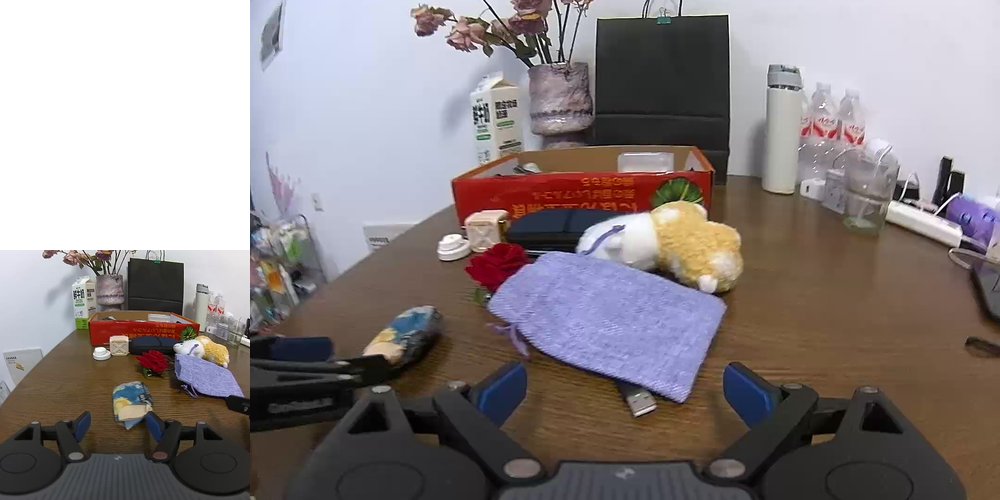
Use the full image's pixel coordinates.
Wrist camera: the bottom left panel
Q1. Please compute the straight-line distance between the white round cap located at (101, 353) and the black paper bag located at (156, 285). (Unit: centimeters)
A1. 45.8

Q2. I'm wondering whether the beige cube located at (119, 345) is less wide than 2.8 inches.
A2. Yes

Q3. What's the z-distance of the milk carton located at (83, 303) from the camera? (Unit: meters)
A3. 0.507

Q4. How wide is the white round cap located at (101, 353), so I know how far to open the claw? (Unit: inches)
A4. 1.6

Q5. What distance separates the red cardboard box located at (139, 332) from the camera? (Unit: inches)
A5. 14.6

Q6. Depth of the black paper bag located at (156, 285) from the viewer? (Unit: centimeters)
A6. 52.4

